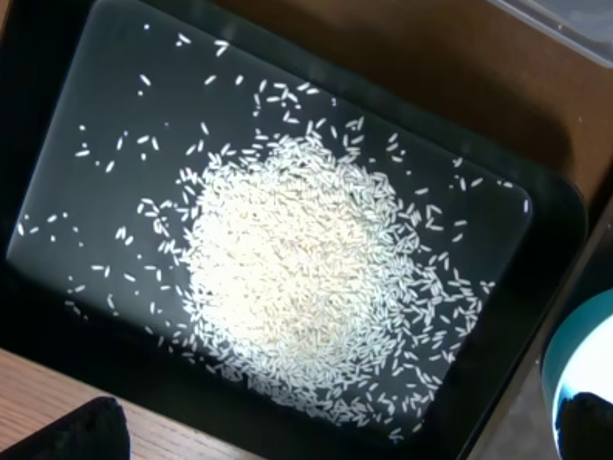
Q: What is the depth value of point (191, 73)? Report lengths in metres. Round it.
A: Approx. 0.26 metres.
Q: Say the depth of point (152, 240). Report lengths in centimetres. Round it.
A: Approx. 27 centimetres.
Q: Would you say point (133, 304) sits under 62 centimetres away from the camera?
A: Yes.
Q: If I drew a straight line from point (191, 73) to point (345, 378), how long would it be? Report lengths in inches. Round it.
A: Approx. 7 inches.
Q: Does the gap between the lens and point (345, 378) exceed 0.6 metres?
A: No.
